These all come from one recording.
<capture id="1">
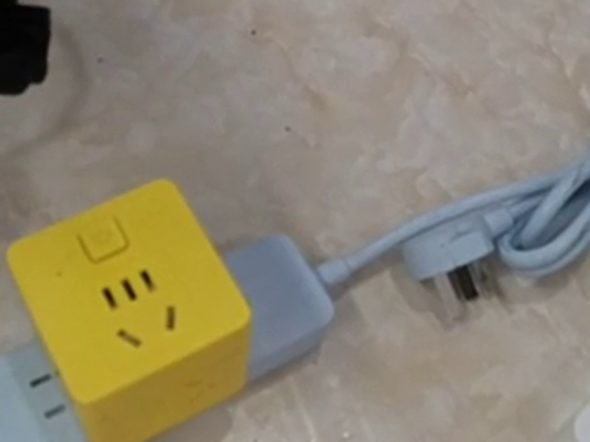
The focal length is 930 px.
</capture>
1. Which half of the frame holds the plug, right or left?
Left.
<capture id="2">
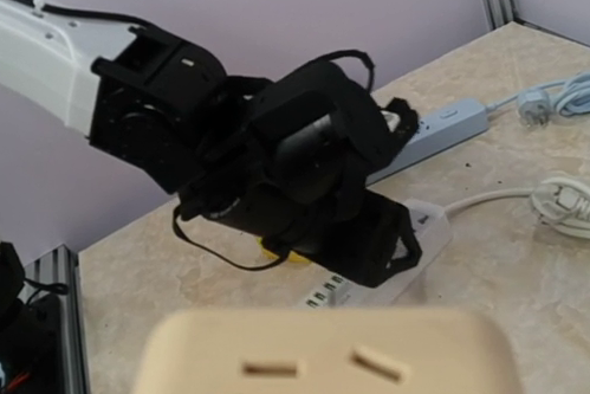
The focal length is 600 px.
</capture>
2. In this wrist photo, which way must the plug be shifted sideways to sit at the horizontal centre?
Left.
